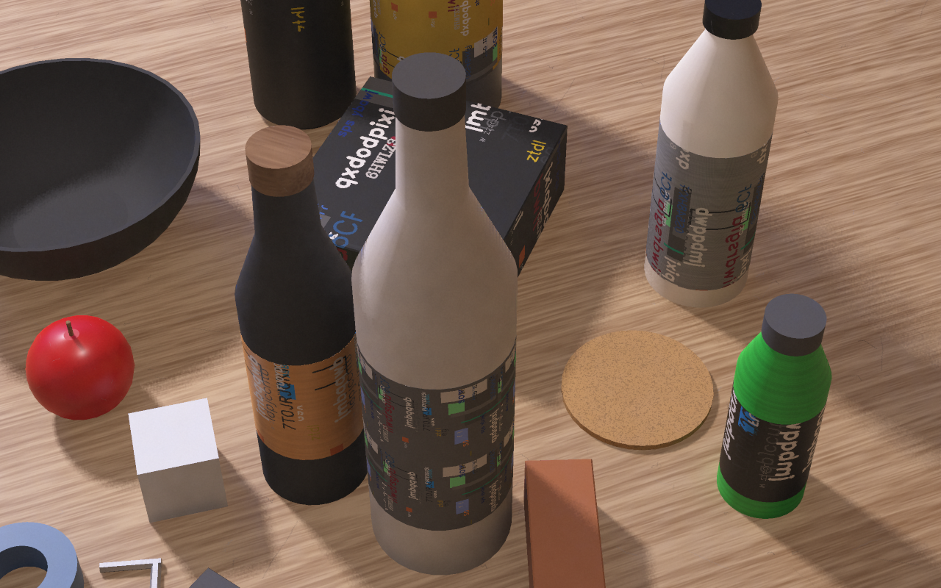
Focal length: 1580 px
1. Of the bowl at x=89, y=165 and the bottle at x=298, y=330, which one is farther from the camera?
bowl
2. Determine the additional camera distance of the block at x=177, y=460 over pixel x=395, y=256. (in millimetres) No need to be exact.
142
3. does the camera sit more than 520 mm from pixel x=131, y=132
Yes.
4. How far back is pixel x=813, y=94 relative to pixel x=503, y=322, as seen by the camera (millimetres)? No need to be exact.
391
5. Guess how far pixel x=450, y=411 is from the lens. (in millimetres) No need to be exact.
735
